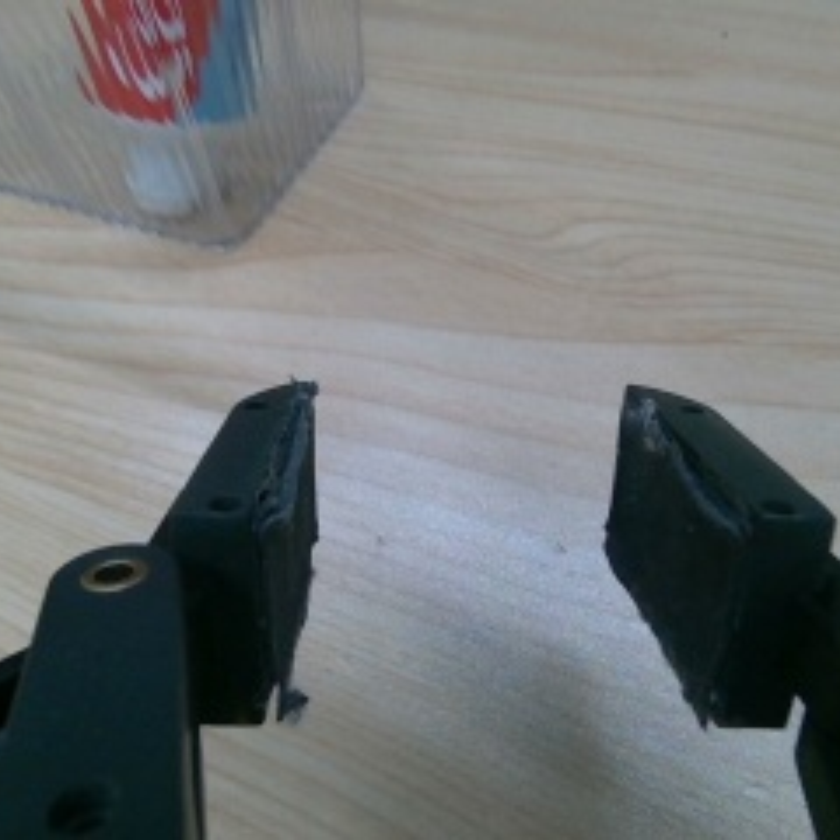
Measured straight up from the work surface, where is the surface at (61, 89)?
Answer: approximately 4.0 cm
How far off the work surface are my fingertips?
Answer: approximately 3.3 cm
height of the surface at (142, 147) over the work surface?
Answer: approximately 2.7 cm
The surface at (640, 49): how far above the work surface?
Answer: approximately 0.0 cm
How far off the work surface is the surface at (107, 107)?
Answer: approximately 3.7 cm
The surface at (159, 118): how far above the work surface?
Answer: approximately 3.6 cm
